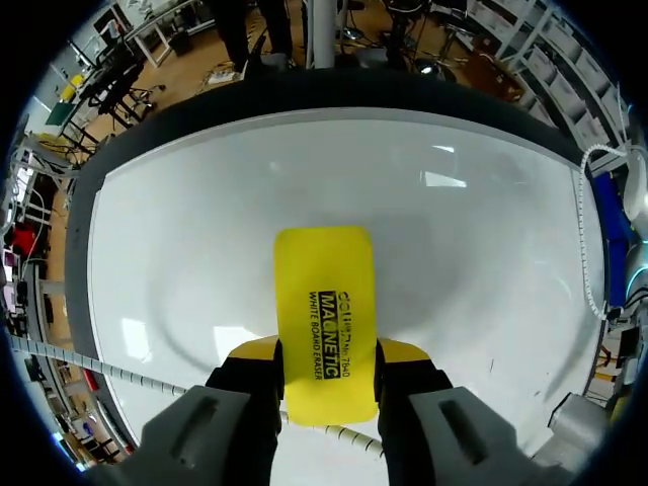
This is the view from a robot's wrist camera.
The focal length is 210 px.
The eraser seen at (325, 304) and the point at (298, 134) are 5.3 inches apart.
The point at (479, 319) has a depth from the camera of 5.3 inches.
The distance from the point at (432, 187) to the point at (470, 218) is 1.6 inches.
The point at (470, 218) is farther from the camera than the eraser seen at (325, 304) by 2.1 inches.
